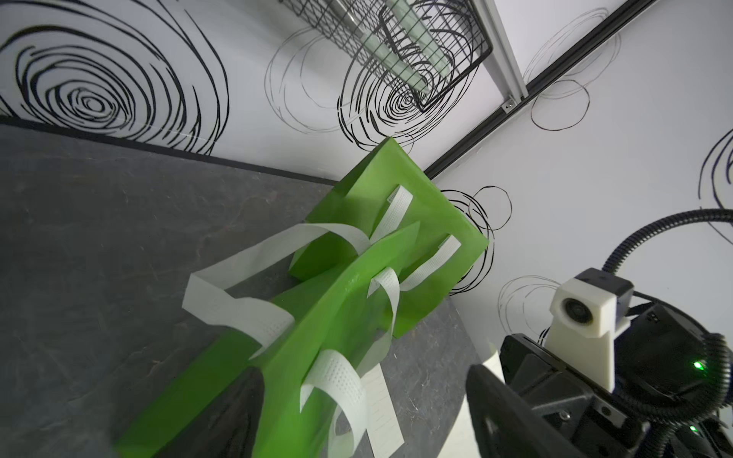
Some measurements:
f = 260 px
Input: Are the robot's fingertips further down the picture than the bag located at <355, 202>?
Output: Yes.
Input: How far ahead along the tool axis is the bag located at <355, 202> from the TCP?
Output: Estimated 28.3 cm.
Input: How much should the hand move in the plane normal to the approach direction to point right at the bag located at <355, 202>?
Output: The gripper should go 1.3 cm left and 4.4 cm down.
